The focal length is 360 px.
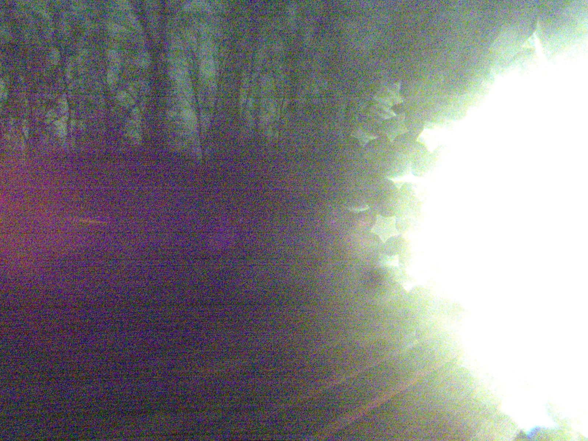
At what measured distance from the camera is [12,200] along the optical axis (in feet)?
23.2

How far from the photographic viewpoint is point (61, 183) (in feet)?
22.2

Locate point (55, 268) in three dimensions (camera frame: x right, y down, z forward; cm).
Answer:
(-337, 66, 493)

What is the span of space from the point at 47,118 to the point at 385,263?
830 centimetres

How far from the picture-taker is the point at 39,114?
218 inches

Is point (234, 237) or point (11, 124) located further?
point (11, 124)

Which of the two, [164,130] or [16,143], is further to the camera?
[16,143]

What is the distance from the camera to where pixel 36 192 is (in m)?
6.34

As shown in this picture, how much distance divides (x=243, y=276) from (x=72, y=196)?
5336mm

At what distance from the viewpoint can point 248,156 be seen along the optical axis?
8.64 metres

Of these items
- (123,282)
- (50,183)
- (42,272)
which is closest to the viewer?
(42,272)

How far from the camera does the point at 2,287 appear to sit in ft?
17.9

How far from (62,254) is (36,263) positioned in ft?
2.96

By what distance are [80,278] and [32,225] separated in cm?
126

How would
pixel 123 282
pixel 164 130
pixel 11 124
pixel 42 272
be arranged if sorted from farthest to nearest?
pixel 11 124 > pixel 123 282 > pixel 164 130 > pixel 42 272

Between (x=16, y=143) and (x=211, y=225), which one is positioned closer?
(x=211, y=225)

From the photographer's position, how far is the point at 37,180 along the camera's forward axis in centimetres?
565

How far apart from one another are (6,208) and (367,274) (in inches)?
320

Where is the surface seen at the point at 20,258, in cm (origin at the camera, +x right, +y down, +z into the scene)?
(-396, 54, 501)

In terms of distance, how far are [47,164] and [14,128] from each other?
20.2 metres

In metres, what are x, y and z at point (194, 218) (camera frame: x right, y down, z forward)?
(-2.00, -0.04, 7.28)

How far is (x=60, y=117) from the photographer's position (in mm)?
5791

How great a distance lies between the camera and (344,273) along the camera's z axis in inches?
364
